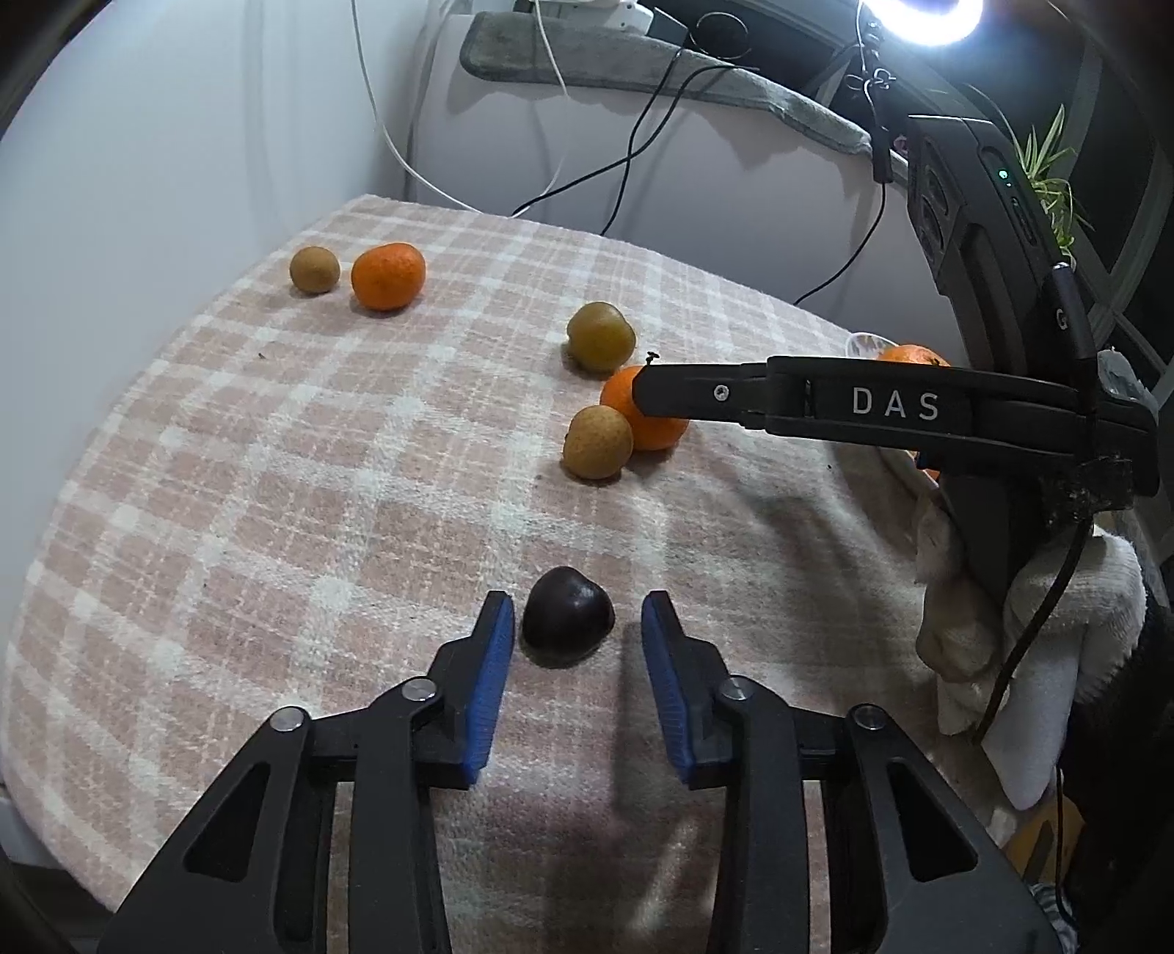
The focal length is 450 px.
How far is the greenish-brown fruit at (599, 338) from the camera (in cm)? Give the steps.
Actual size ≈ 3.2 cm
Opposite edges: (574, 364), (623, 315)
Size in pixels = √((623 − 574)² + (364 − 315)²) = 69 px
Depth = focal length × actual size ÷ size in pixels = 450 × 3.2 ÷ 69 = 20.9 cm
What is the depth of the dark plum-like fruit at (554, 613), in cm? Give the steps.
Actual size ≈ 2.3 cm
Opposite edges: (529, 594), (597, 647)
Size in pixels = √((597 − 529)² + (647 − 594)²) = 86 px
Depth = focal length × actual size ÷ size in pixels = 450 × 2.3 ÷ 86 = 12.0 cm
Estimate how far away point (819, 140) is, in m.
0.313
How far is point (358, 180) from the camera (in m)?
0.305
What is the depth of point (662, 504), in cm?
16.5
